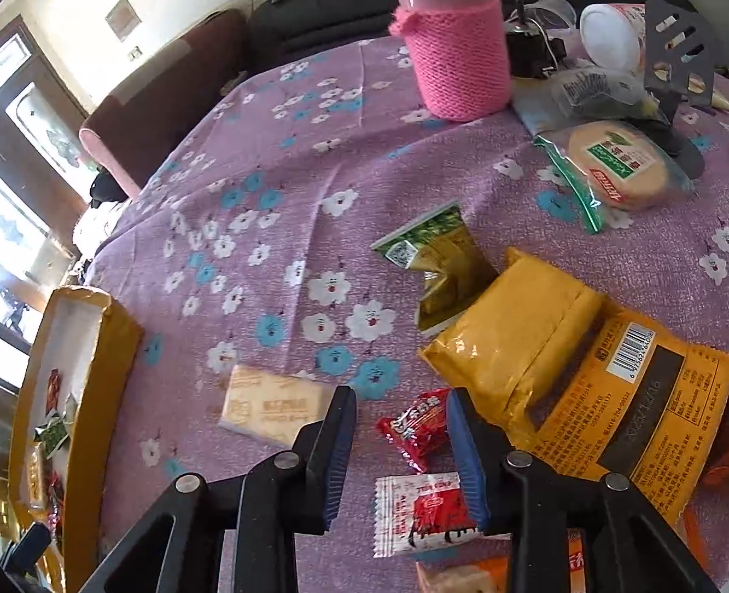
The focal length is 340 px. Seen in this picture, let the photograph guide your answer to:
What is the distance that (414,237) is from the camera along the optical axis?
15.8 cm

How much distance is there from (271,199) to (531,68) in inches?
10.49

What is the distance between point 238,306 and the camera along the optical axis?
0.219 metres

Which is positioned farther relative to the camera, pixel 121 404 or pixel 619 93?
pixel 121 404

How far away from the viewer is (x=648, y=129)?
16.5 centimetres

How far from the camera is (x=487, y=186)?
0.187m

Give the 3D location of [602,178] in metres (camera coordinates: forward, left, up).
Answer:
(0.155, -0.139, 0.073)

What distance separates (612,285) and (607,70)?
0.626 ft

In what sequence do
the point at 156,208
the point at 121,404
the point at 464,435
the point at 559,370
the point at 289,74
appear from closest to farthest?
the point at 464,435, the point at 559,370, the point at 121,404, the point at 156,208, the point at 289,74

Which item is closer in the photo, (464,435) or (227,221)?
(464,435)

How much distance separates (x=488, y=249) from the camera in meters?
0.170

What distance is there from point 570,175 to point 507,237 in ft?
0.219

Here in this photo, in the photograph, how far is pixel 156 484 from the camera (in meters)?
0.176

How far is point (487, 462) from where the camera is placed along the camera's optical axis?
73mm

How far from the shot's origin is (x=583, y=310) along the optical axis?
0.115 meters

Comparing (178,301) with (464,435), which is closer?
(464,435)

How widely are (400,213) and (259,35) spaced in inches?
59.17

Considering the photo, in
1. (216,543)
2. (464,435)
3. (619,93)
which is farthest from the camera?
(619,93)

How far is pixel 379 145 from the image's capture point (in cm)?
24.6

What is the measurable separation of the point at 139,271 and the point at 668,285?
1.447 feet

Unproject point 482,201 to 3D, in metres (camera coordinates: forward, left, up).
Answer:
(0.182, -0.068, 0.056)

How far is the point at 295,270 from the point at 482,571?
19.2cm

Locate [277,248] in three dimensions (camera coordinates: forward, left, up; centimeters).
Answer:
(23.0, 6.1, 3.4)
